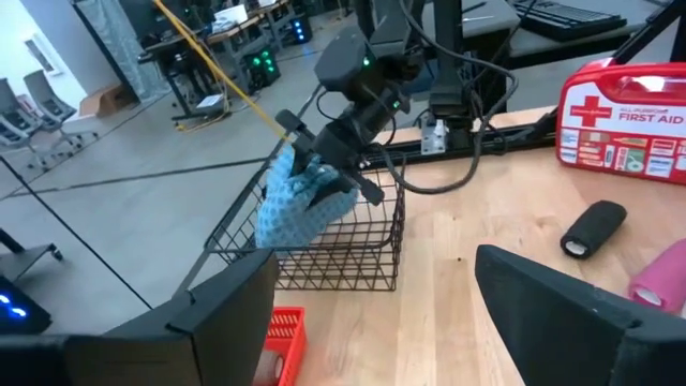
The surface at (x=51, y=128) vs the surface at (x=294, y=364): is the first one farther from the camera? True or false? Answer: true
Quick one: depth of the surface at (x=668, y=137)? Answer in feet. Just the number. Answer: 1.6
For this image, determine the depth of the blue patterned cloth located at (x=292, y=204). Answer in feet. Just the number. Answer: 1.5
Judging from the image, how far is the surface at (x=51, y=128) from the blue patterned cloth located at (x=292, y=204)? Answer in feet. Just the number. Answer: 18.4
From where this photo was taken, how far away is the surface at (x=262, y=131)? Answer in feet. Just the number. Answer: 11.2
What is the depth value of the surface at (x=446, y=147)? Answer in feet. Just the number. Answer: 2.4
